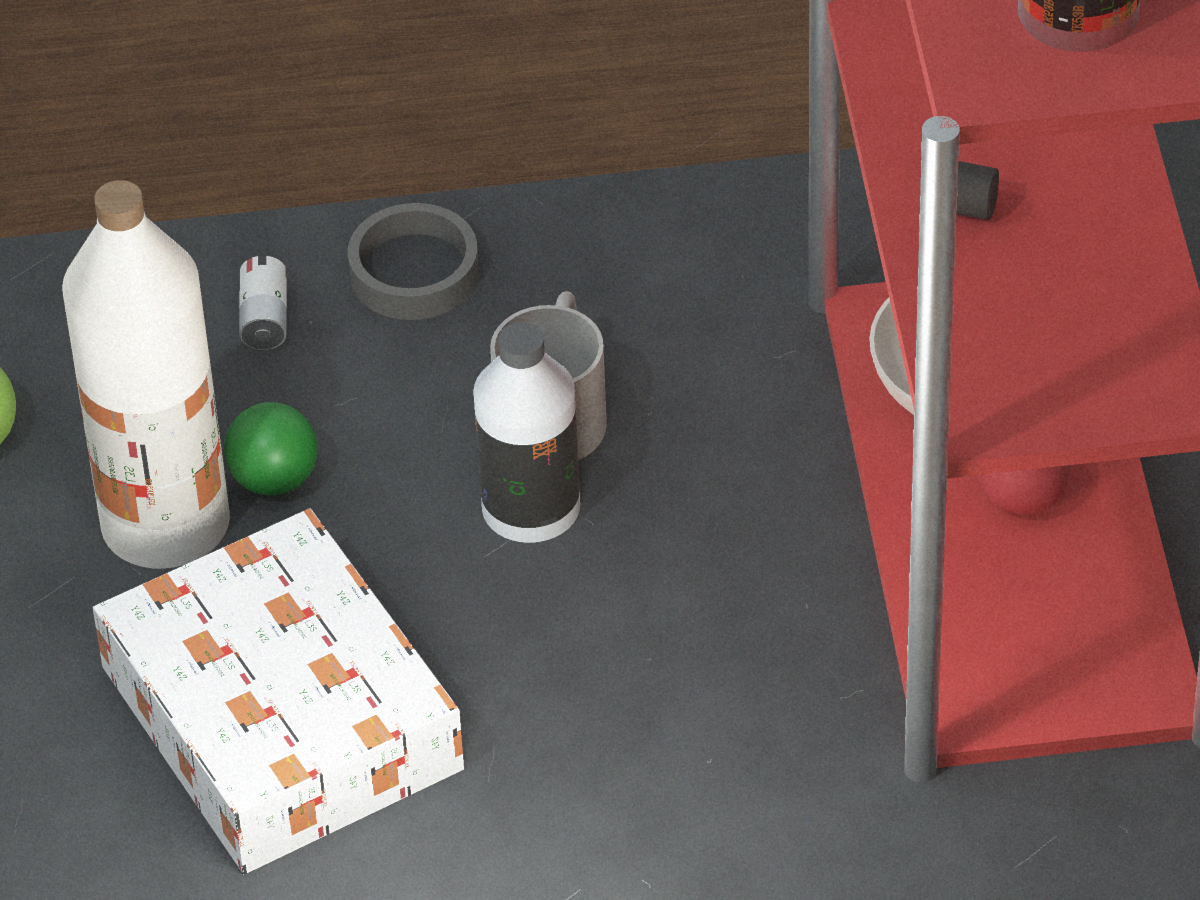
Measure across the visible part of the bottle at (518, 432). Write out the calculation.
True span: about 6.6 cm
Edge pixels: (476, 435), (576, 429)
Apparent span = sqrt((576 - 476)^2 + (435 - 429)^2) = 100 px
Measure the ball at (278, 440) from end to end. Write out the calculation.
True span: about 6.2 cm
Edge pixels: (238, 481), (303, 416)
Apparent span = sqrt((303 - 238)^2 + (481 - 416)^2) = 92 px
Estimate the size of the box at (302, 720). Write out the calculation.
True span: about 21.0 cm
Edge pixels: (194, 561), (367, 815)
Apparent span = sqrt((367 - 194)^2 + (815 - 561)^2) = 307 px
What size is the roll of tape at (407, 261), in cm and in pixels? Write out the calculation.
True span: about 9.1 cm
Edge pixels: (348, 261), (477, 261)
Apparent span = 477 - 348 = 129 px
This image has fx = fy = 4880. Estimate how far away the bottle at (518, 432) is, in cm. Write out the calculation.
Depth = focal length * true span / apparent span = 4880 * 6.6 / 100 = 322.1 cm
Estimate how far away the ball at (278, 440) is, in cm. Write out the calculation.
Depth = focal length * true span / apparent span = 4880 * 6.2 / 92 = 328.9 cm
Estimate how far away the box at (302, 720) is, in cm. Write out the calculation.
Depth = focal length * true span / apparent span = 4880 * 21.0 / 307 = 333.8 cm
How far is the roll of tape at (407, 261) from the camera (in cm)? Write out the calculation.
Depth = focal length * true span / apparent span = 4880 * 9.1 / 129 = 344.2 cm
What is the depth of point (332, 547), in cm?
321.1
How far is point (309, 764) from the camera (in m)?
3.09
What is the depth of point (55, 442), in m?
3.37
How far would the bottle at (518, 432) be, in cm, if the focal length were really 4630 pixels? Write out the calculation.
Depth = focal length * true span / apparent span = 4630 * 6.6 / 100 = 305.6 cm
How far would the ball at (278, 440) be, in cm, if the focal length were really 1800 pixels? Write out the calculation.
Depth = focal length * true span / apparent span = 1800 * 6.2 / 92 = 121.3 cm
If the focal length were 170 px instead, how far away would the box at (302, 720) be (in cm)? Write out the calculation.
Depth = focal length * true span / apparent span = 170 * 21.0 / 307 = 11.6 cm
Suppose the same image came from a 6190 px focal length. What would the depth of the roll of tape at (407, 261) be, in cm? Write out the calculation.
Depth = focal length * true span / apparent span = 6190 * 9.1 / 129 = 436.7 cm
